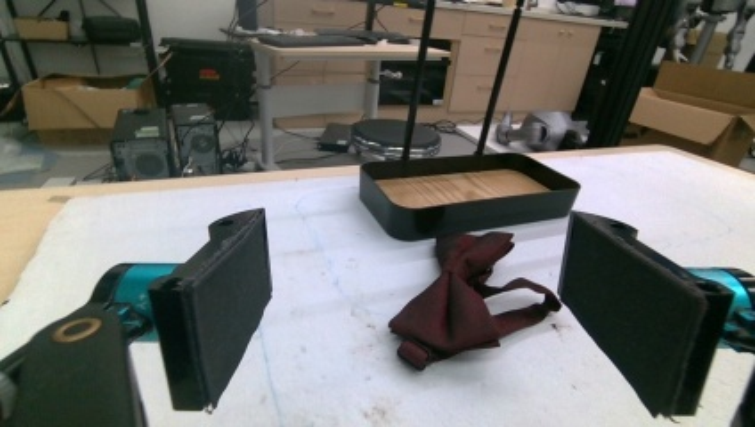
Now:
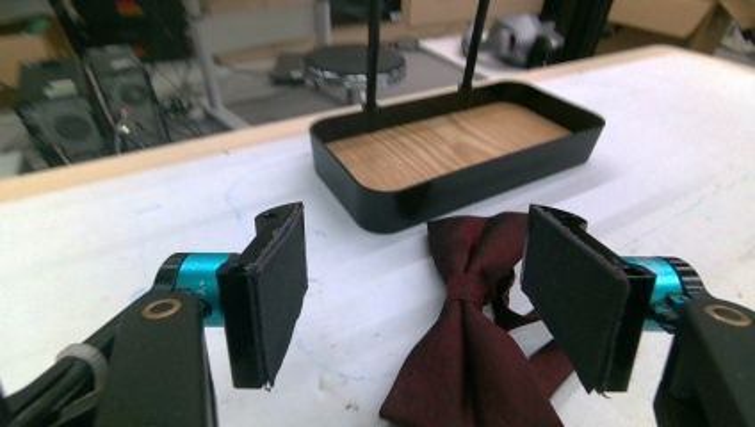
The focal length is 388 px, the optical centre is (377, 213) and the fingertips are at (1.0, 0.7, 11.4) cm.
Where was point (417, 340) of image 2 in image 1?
[417, 294]
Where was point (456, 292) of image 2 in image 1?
[447, 268]
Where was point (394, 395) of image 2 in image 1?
[398, 317]
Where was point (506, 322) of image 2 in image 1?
[482, 291]
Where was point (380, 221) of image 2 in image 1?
[402, 231]
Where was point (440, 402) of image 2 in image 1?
[427, 320]
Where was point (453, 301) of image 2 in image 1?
[444, 272]
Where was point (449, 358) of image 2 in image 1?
[437, 300]
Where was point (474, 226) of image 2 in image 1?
[468, 239]
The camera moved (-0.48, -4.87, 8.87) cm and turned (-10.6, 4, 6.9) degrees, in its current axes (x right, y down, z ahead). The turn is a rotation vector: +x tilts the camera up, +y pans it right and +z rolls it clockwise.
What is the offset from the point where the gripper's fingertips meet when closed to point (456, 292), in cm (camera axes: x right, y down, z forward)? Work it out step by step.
In image 1: (447, 268)
Lens distortion: small
Without the rotation = (447, 268) rotated by (10.6, -4, -6.9) degrees = (421, 189)
Disparity in y = 189 - 292 = -103 px
Pixels from centre = 189 - 213 = -24 px
Depth = (focal length · move down - pixels from centre · move ahead) / disparity = (388 · (-4.87) - (-24) · 8.87) / (-103) = (-1889.56 - (-212.88)) / (-103) = -1676.68 / (-103) = 16.3 cm
Right of the camera = (x - centre x) · depth / focal length = (456 - 377) · 16.3 / 388 = 3.3 cm
Down from the camera = (y - centre y) · depth / focal length = (292 - 213) · 16.3 / 388 = 3.3 cm
Offset = (right, down, depth) - fingertips = (3.3, 3.3, 16.3) - (1.0, 0.7, 11.4) = (2.3, 2.6, 4.9) cm
Would the fingertips close on that exact spot? no
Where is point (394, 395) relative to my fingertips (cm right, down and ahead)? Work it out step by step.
In image 1: (398, 317)
Lens distortion: small
Without the rotation = (398, 317) rotated by (10.6, -4, -6.9) degrees = (378, 241)
Disparity in y = 241 - 395 = -154 px
Pixels from centre = 241 - 213 = 28 px
Depth = (focal length · move down - pixels from centre · move ahead) / disparity = (388 · (-4.87) - 28 · 8.87) / (-154) = (-1889.56 - 248.36) / (-154) = -2137.92 / (-154) = 13.9 cm
Right of the camera = (x - centre x) · depth / focal length = (394 - 377) · 13.9 / 388 = 0.6 cm
Down from the camera = (y - centre y) · depth / focal length = (395 - 213) · 13.9 / 388 = 6.5 cm
Offset = (right, down, depth) - fingertips = (0.6, 6.5, 13.9) - (1.0, 0.7, 11.4) = (-0.4, 5.8, 2.5) cm
Would the fingertips close on that exact spot? no
